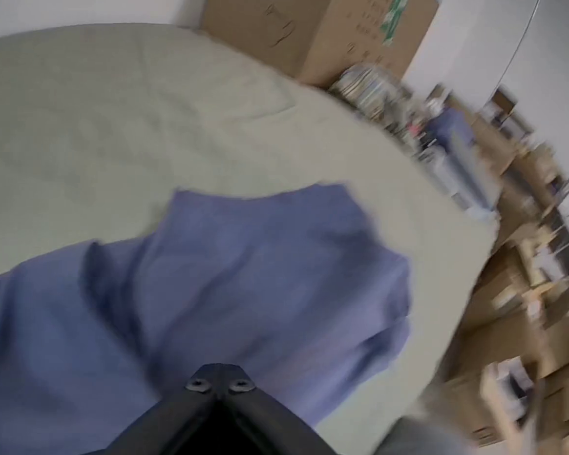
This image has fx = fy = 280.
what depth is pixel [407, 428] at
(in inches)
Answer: Close to 6.9 in.
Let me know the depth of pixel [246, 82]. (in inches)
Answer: Its depth is about 20.3 in.
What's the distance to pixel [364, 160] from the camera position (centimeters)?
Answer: Its depth is about 46.7 cm.
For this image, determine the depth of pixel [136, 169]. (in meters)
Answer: Its depth is about 0.226 m.
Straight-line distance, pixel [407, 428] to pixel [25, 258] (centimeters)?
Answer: Estimated: 31.7 cm.
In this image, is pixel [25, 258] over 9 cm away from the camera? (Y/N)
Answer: Y
